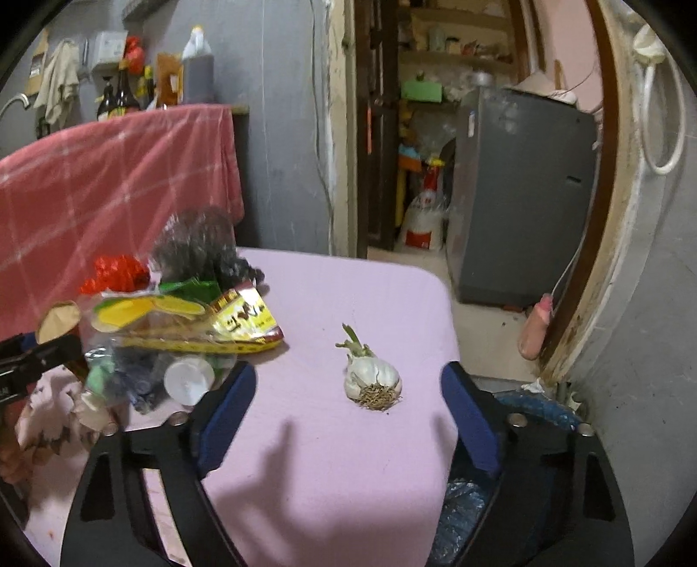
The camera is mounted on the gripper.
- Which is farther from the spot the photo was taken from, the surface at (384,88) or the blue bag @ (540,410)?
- The surface at (384,88).
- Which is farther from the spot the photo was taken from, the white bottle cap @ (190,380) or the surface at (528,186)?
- The surface at (528,186).
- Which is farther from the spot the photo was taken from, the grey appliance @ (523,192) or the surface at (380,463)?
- The grey appliance @ (523,192).
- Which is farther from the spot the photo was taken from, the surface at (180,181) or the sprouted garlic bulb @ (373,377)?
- The surface at (180,181).
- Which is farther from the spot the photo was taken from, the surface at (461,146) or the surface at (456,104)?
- The surface at (456,104).
